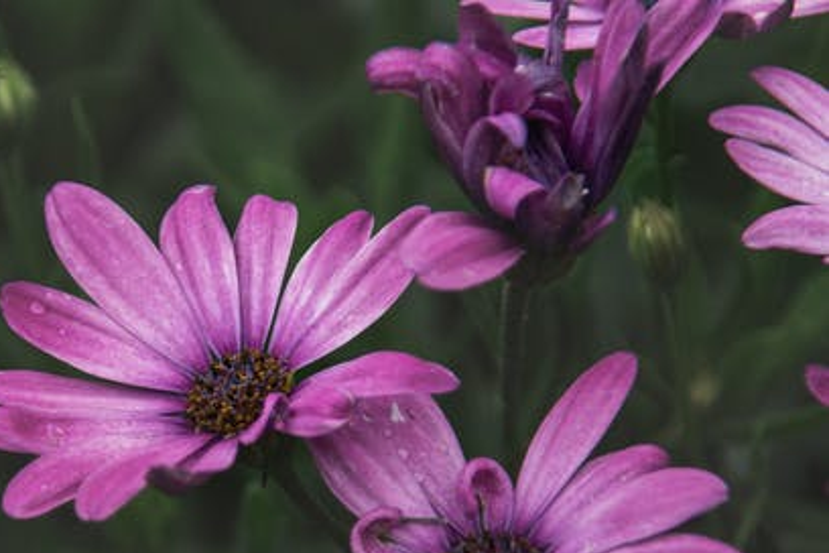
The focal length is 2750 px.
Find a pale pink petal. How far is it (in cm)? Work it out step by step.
Location: (122, 271)
Opposite edges: (53, 188), (200, 366)
Size in the image = √((200 − 53)² + (366 − 188)²) = 231 px
Physical size ≈ 2.8 cm
Distance = focal length × physical size / size in the image = 2750 × 2.8 / 231 = 33.3 cm
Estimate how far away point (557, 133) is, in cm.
31.4
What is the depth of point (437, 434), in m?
0.321
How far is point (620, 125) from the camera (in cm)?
31.0
